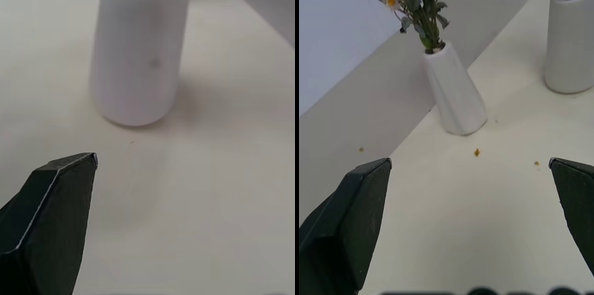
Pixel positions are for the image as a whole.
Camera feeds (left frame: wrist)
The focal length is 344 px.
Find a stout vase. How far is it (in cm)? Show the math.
Location: (137, 35)
Edges: (96, 28), (182, 39)
Apparent span = sqrt((182 - 96)^2 + (39 - 28)^2) = 87 px
Real span ≈ 6.4 cm
Depth = focal length * real span / apparent span = 344 * 6.4 / 87 = 25.3 cm
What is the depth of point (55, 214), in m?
0.070
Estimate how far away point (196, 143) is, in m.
0.321
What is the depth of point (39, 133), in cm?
29.0
